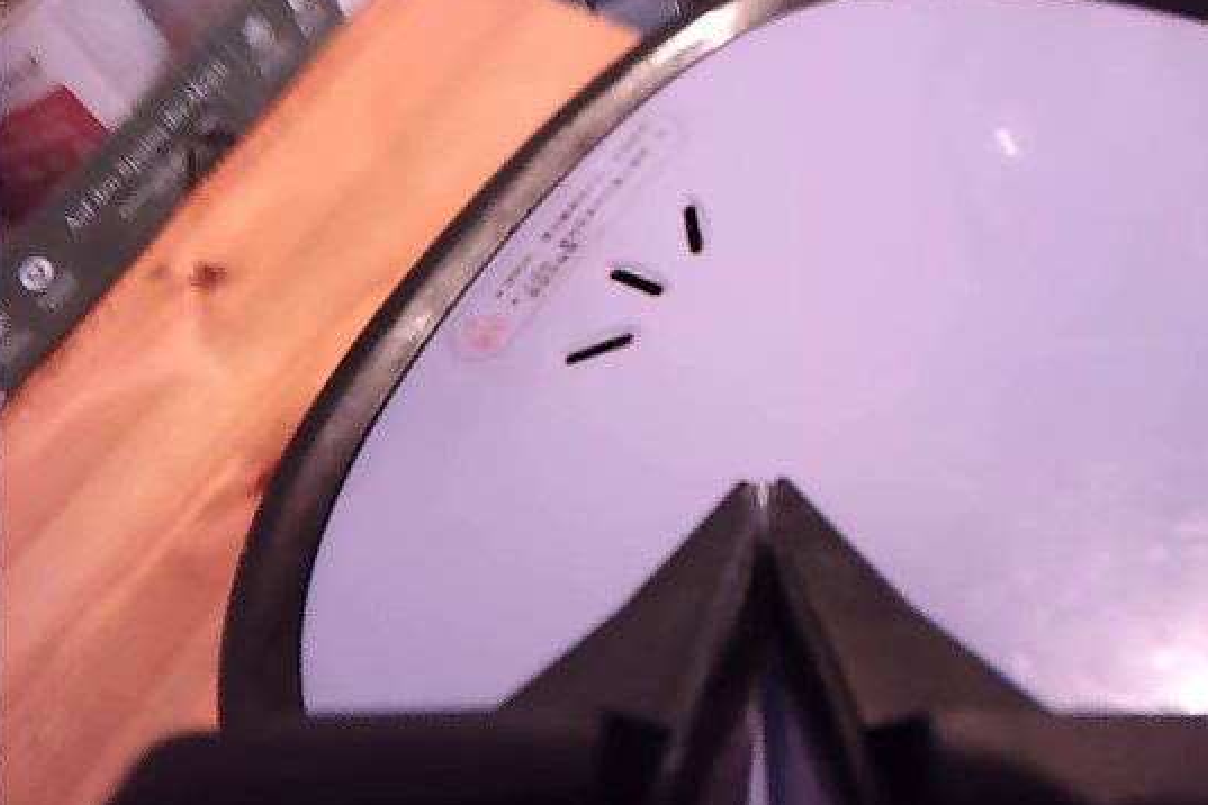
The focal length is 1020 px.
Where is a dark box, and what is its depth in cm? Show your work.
Position in the image: (163, 133)
Opposite edges: (116, 131), (186, 194)
Span in pixels = sqrt((186 - 116)**2 + (194 - 131)**2) = 94 px
Real span ~ 4.1 cm
Depth = focal length * real span / span in pixels = 1020 * 4.1 / 94 = 44.5 cm
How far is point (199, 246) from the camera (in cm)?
43.6
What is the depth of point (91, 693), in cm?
34.6
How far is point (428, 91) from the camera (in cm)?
47.6
